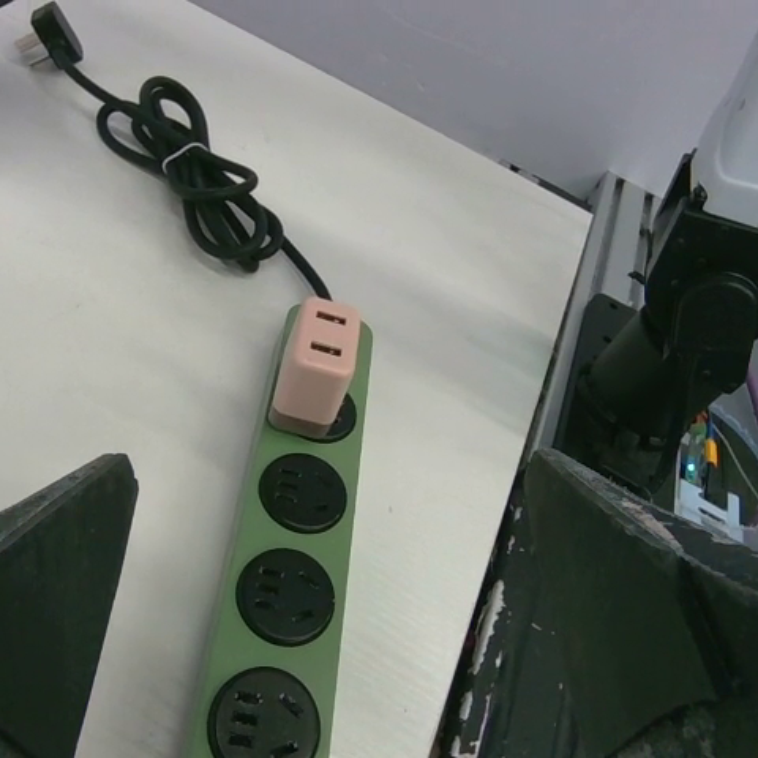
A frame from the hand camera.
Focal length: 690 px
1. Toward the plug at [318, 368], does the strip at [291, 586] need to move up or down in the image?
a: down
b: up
b
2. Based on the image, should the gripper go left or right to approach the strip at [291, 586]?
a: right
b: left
b
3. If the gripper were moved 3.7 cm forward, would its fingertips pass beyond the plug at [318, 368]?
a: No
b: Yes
a
